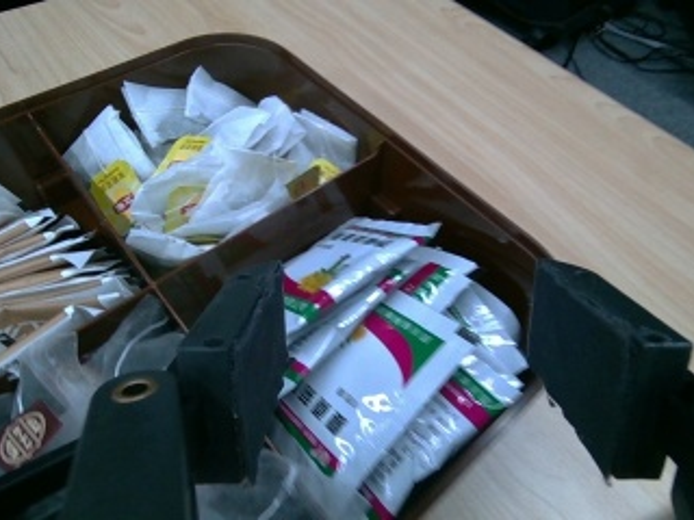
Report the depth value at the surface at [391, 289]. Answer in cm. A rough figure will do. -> around 20 cm
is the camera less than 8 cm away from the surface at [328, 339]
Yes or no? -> no
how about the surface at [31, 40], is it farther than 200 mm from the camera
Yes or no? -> yes
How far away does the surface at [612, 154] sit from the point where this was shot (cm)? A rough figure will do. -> around 31 cm
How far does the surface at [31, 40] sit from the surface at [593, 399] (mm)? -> around 452 mm
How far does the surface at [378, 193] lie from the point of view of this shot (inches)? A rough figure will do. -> around 10 in
